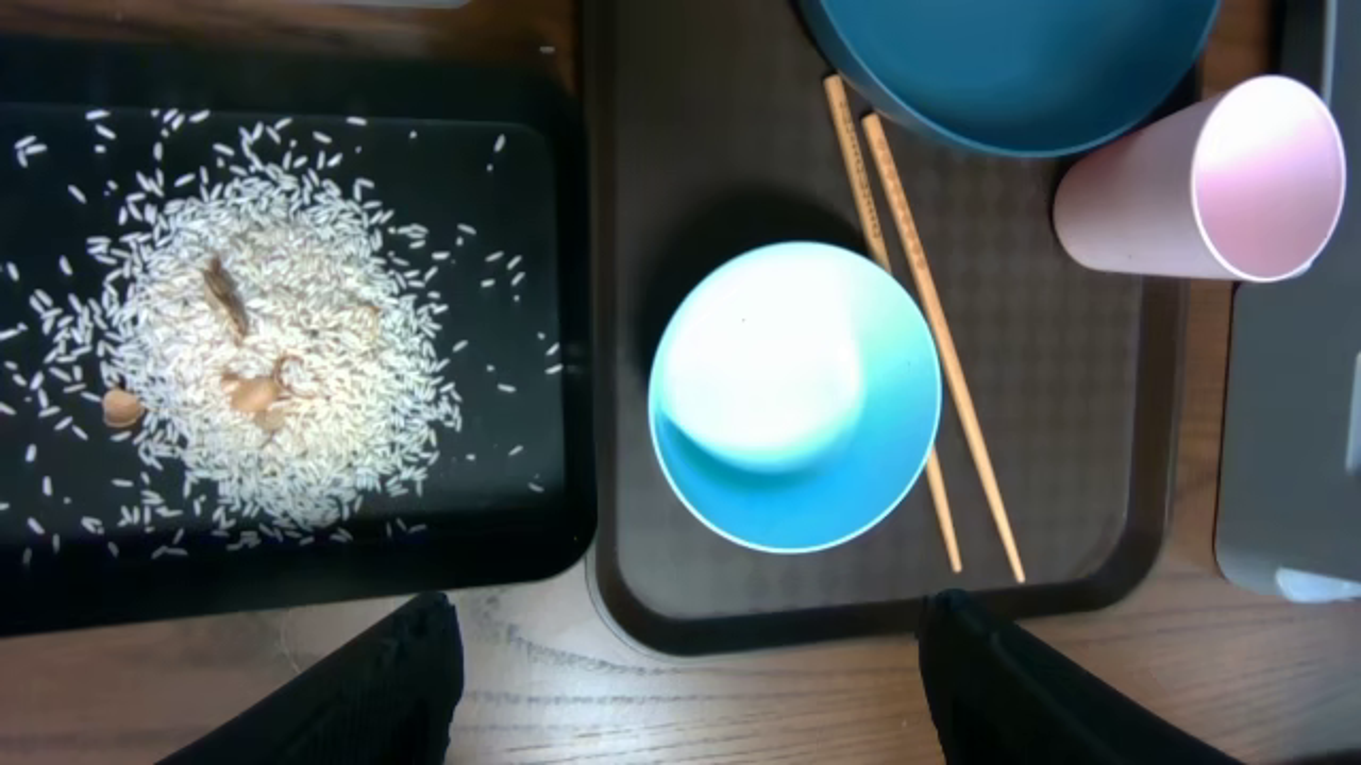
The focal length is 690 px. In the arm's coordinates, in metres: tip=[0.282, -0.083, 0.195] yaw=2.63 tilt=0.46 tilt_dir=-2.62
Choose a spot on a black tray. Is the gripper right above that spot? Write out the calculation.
Black tray: at (507, 534)
Where the gripper would land: (562, 433)
Gap right in the image ≈ -0.022 m
Gap up in the image ≈ -0.042 m
Image right, in the arm's axes = (cos(yaw), sin(yaw)) = (cos(2.63), sin(2.63)) = (-0.872, 0.490)
Image up, in the arm's axes = (-sin(yaw), cos(yaw)) = (-0.490, -0.872)
Move = gap right × image right + gap up × image up = -0.022 × (-0.872, 0.490) + (-0.042) × (-0.490, -0.872) = (0.040, 0.026) m
Goal = tip + move = (0.282, -0.083) + (0.040, 0.026) = (0.322, -0.057) m
Length of the move = √(0.040² + 0.026²) = 0.048 m
Lined up (within 0.02 m)? 0.048 ≥ 0.02, so no
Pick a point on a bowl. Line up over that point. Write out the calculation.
Bowl: at (796, 364)
Where the gripper would land: (562, 433)
Gap right in the image ≈ 0.104 m
Gap up in the image ≈ 0.030 m
Image right, in the arm's axes = (cos(yaw), sin(yaw)) = (cos(2.63), sin(2.63)) = (-0.872, 0.490)
Image up, in the arm's axes = (-sin(yaw), cos(yaw)) = (-0.490, -0.872)
Move = gap right × image right + gap up × image up = 0.104 × (-0.872, 0.490) + 0.030 × (-0.490, -0.872) = (-0.105, 0.025) m
Goal = tip + move = (0.282, -0.083) + (-0.105, 0.025) = (0.177, -0.058) m
Length of the move = √((-0.105)² + 0.025²) = 0.108 m
Lined up before moving (within 0.02 m)? 0.108 ≥ 0.02, so no
